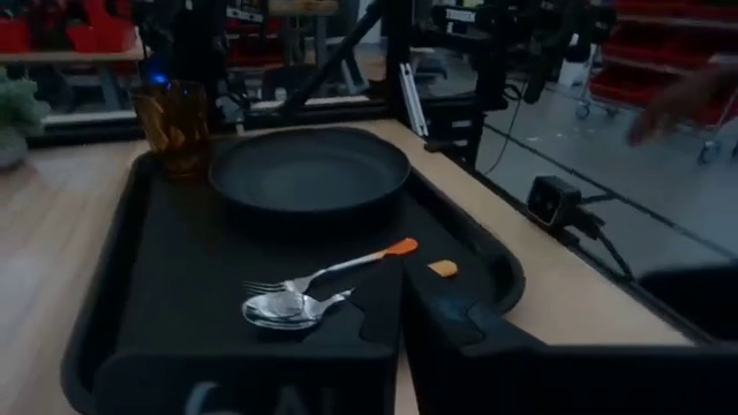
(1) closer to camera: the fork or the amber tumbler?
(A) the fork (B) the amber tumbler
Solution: (A)
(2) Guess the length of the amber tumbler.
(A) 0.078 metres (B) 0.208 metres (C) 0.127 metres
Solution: (C)
